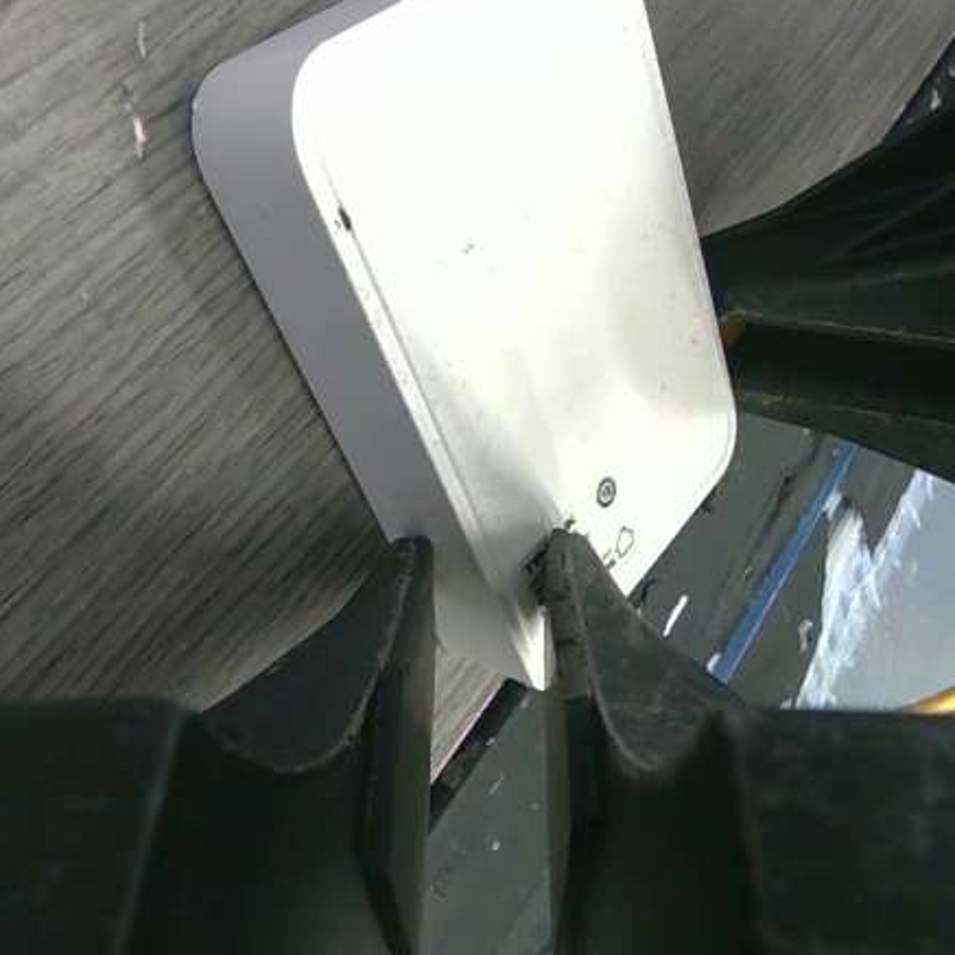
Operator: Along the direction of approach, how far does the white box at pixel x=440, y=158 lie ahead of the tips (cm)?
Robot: 2.0 centimeters
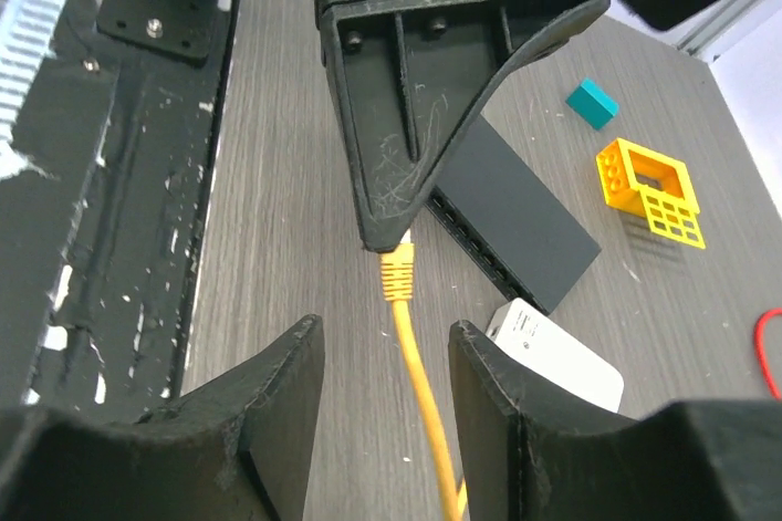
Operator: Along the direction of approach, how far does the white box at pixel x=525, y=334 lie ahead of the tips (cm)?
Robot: 9.3 centimeters
